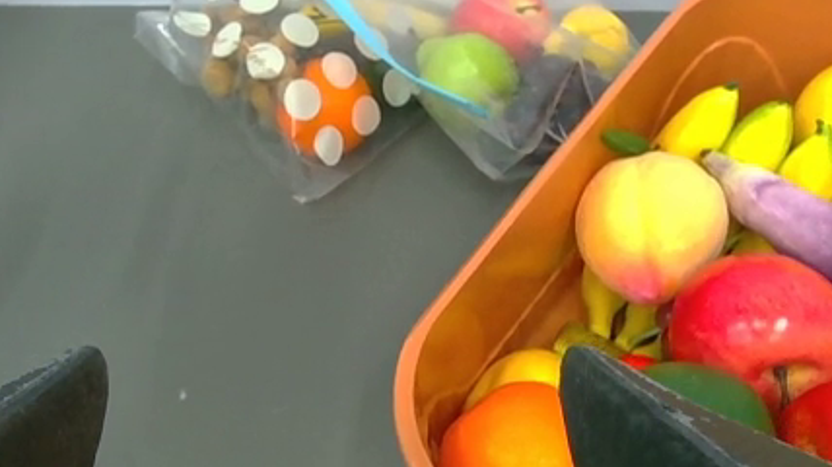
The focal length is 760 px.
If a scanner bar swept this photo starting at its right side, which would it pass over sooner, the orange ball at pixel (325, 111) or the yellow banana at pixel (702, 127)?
The yellow banana.
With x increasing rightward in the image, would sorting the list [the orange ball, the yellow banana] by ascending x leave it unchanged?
Yes.
